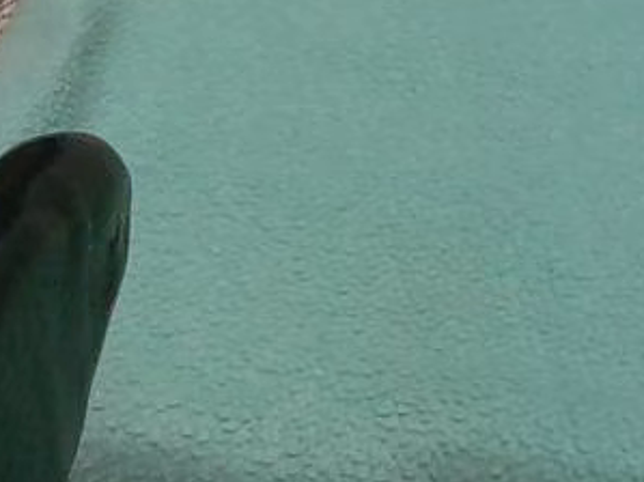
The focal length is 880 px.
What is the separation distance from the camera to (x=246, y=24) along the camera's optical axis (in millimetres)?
230

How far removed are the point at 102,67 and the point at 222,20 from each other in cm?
3.6

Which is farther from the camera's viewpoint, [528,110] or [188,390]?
[528,110]

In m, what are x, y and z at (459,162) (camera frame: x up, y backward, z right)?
(0.019, -0.209, 0.033)

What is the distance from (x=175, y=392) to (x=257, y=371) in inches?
0.63

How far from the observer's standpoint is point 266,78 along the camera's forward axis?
21.9cm

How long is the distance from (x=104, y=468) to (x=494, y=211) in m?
0.099

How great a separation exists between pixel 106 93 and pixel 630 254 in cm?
12.8

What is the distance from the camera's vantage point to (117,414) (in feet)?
0.556

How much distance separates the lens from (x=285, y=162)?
204 mm

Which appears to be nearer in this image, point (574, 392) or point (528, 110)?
point (574, 392)

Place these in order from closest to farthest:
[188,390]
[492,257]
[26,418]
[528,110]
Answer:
[26,418], [188,390], [492,257], [528,110]

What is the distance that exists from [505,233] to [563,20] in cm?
8.1

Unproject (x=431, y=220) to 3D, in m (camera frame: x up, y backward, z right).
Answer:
(0.005, -0.199, 0.025)

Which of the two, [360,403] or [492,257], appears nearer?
[360,403]

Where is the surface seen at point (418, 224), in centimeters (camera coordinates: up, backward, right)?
(0.4, -19.8, 2.2)

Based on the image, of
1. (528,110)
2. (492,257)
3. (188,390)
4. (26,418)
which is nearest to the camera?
(26,418)

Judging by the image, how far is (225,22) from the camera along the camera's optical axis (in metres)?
0.229

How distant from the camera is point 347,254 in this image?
192 millimetres

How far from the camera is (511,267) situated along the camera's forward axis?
194 millimetres

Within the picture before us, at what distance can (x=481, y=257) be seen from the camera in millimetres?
195

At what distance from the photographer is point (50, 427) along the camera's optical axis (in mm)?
81

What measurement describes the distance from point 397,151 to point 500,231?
0.031 metres
